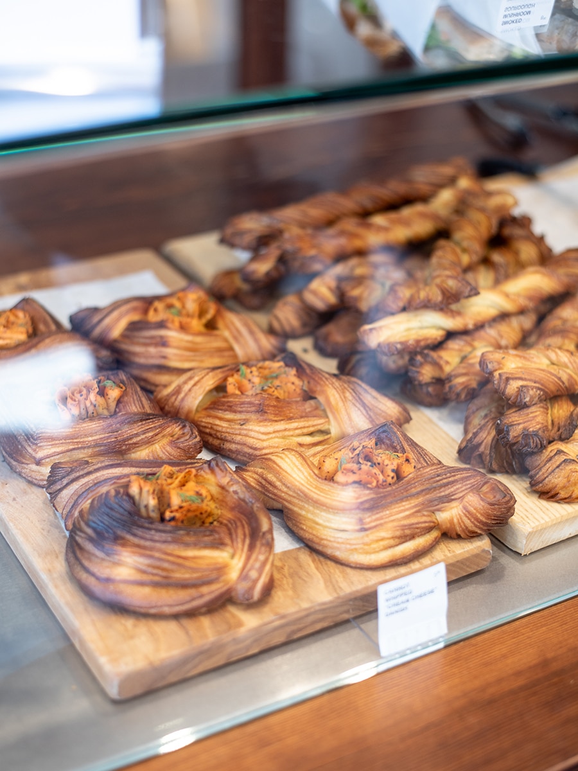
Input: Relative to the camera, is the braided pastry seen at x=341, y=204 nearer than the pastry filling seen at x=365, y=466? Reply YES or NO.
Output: NO
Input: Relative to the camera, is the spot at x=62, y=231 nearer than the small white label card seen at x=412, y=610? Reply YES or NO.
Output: NO
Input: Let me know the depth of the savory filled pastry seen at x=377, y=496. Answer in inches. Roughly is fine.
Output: Maybe 27 in.
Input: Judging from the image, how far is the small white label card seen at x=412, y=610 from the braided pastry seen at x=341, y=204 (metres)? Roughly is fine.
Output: approx 0.39 m
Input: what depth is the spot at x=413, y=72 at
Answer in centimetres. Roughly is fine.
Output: 78 cm, roughly.
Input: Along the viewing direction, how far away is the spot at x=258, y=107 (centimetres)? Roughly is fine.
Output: The camera is 74 cm from the spot at x=258, y=107.
